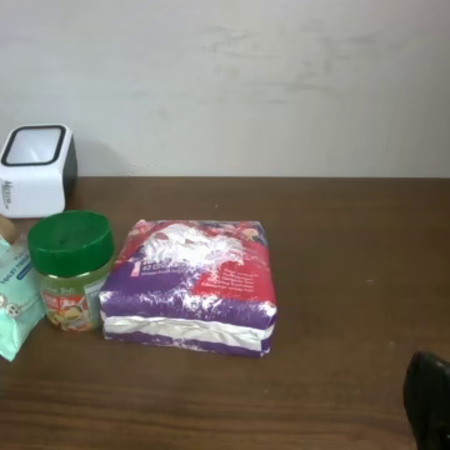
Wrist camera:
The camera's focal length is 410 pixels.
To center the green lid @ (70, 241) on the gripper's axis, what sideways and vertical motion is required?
left 9.7 centimetres; down 7.0 centimetres
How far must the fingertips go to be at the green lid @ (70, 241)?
23.6 centimetres
